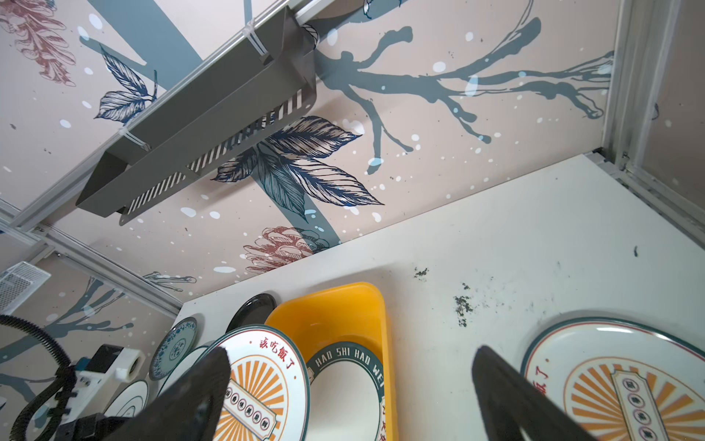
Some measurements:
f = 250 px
Prompt: To withdraw sideways from the orange sunburst at x=591, y=401, should the gripper move to the left or to the right?
Response: Left

Prompt: Hey, is the top plate at x=618, y=372 off to the right of your fingertips? Write 1 for yes and 0 for no.
Response: 1

Prompt: For the gripper to avoid the top plate at x=618, y=372, is the correct image-space direction down or up?
Response: Up

